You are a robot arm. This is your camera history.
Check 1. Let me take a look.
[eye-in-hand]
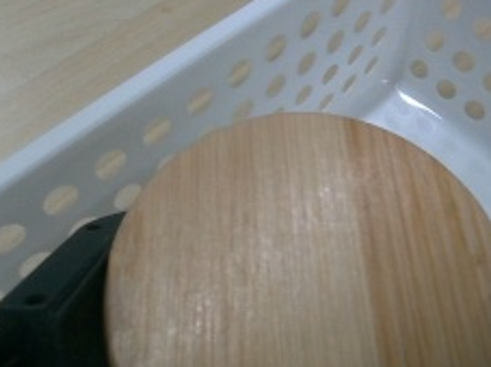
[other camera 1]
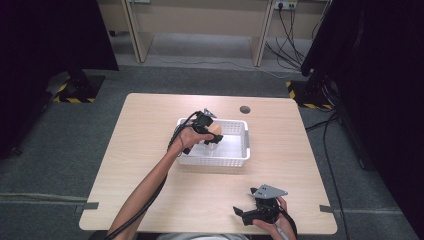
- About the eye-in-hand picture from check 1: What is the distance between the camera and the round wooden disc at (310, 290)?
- It's roughly 2.5 inches from the lens.
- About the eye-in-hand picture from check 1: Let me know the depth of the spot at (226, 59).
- Around 4.7 inches.
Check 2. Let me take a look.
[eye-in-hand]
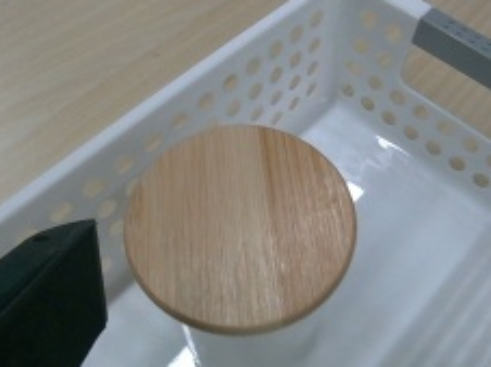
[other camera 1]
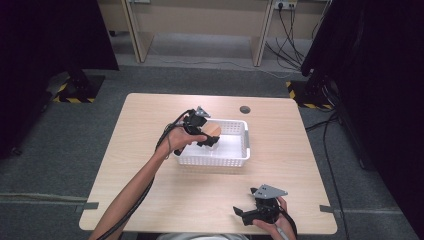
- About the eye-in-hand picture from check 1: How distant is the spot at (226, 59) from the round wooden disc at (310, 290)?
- 2.9 inches or so.
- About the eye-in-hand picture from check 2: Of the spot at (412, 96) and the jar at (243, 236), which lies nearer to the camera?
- The jar at (243, 236).
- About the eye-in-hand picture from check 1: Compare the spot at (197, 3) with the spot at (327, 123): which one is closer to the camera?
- The spot at (327, 123) is closer to the camera.
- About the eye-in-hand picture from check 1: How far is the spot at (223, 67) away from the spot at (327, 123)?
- They're about 2.0 inches apart.
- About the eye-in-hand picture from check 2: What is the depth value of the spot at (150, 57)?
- Estimated at 11.5 inches.
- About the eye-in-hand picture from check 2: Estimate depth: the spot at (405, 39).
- Close to 8.2 inches.
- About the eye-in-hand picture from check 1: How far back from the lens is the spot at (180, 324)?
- 2.5 inches.
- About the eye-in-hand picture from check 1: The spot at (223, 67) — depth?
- Estimated at 4.8 inches.
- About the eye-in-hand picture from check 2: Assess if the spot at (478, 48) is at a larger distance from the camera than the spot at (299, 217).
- Yes
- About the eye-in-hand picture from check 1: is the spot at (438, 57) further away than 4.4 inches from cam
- Yes
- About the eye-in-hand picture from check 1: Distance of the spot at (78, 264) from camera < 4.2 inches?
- Yes
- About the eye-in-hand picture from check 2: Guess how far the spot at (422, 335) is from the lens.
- It's roughly 7.8 inches from the lens.
